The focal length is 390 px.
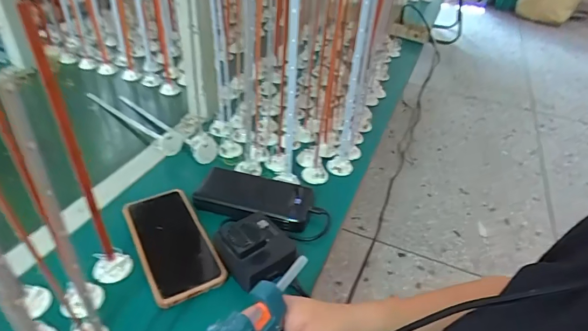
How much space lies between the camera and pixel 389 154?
1.874 m

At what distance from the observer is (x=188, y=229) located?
1.589ft

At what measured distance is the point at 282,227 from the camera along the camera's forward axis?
50.2cm

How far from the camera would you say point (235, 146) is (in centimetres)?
62.7

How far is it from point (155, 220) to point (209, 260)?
0.096 m

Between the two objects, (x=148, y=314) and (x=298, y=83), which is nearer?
(x=148, y=314)

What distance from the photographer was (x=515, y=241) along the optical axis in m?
1.498

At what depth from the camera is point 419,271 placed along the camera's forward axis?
4.487 feet

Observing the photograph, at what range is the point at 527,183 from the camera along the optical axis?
1.766 metres

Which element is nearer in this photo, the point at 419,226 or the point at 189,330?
the point at 189,330

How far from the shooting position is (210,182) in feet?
1.764

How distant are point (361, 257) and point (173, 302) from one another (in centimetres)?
109.2

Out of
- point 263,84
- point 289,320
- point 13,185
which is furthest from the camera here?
point 263,84

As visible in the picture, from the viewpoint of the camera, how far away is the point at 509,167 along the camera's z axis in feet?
6.053

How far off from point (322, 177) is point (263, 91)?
0.281m

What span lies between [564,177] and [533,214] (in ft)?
1.259

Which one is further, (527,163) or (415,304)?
(527,163)

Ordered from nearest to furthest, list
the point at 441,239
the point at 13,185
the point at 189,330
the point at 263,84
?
the point at 189,330
the point at 13,185
the point at 263,84
the point at 441,239

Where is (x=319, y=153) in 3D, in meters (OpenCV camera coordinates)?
(0.041, -0.019, 0.635)

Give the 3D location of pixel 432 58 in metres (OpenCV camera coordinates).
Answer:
(0.435, -0.335, 1.221)

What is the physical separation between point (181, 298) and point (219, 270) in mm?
48

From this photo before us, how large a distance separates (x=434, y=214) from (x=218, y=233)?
130.8cm

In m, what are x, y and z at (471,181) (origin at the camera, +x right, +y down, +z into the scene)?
(0.819, 0.073, 1.798)
